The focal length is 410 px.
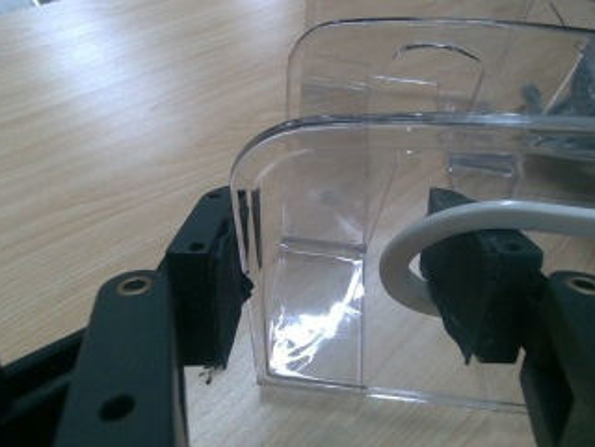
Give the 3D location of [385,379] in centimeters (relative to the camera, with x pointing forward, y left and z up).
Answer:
(18.1, -4.0, -7.0)

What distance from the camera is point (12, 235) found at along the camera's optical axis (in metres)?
0.225

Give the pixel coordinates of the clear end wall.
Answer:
(473, 157)

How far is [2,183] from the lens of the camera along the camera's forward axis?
0.248m

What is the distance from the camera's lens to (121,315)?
0.068m

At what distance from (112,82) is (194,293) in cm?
29.2

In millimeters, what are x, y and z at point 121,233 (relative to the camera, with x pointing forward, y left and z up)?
(228, 98, -6)

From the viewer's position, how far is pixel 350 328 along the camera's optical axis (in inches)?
7.67

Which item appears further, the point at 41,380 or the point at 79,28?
the point at 79,28

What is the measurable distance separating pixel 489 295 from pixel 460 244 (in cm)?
1.5

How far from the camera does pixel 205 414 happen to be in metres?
0.171

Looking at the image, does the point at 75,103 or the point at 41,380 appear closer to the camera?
the point at 41,380

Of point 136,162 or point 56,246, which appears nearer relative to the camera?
point 56,246

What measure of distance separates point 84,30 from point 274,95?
193mm

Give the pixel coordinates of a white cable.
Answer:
(568, 218)

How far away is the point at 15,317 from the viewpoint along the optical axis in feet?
0.643

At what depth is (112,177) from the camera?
253mm

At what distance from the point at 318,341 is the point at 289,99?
185 millimetres

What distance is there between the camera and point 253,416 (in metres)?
0.170
